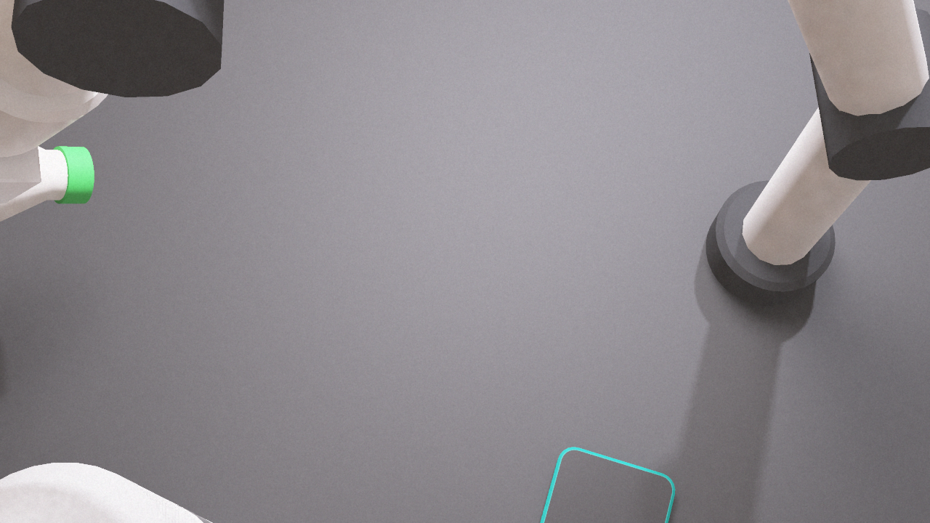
**Question:** distance from camera to point column 111, row 157? Use centimetres. Tell me briefly.
**Answer:** 67.6 centimetres or so.

**Question:** What's the spatial distance between point column 887, row 250 and point column 111, row 157? Use centimetres. Answer in a sentence.
**Answer:** My estimate is 48.9 centimetres.

**Question:** Please tell me the depth of point column 887, row 250 as seen from the camera. Use centimetres. Tell me briefly.
**Answer:** Looks like 65.8 centimetres.

**Question:** How far from the camera would you say point column 657, row 518 is? Use centimetres. Tell me briefly.
**Answer:** Somewhere near 59.4 centimetres.

**Question:** At what distance from the camera does point column 628, row 507 appear? Use centimetres. Tell me briefly.
**Answer:** 59.6 centimetres, roughly.

**Question:** Along the viewing direction, how far away is point column 101, row 162? Use centimetres. Tell me briefly.
**Answer:** About 67.5 centimetres from the camera.

**Question:** What's the depth of point column 797, row 179 in this frame? Use centimetres. Tell me briefly.
**Answer:** Around 53.0 centimetres.

